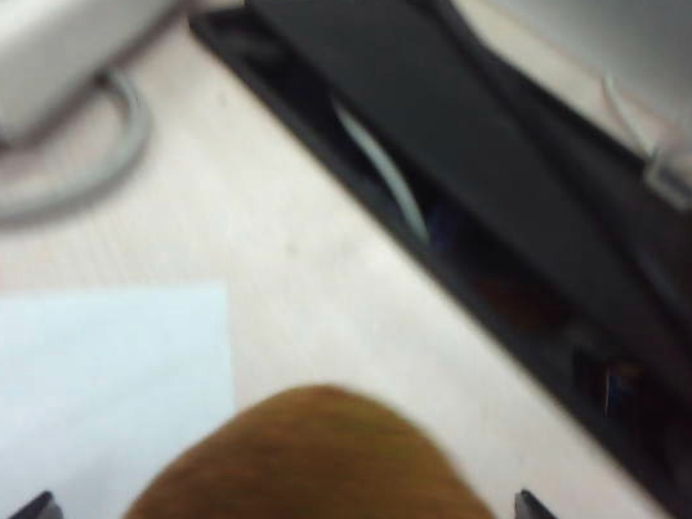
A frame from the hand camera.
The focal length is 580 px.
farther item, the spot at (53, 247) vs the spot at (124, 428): the spot at (53, 247)
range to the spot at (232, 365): 147 millimeters
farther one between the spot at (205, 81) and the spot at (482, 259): the spot at (205, 81)
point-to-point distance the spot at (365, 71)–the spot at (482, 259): 90 millimeters
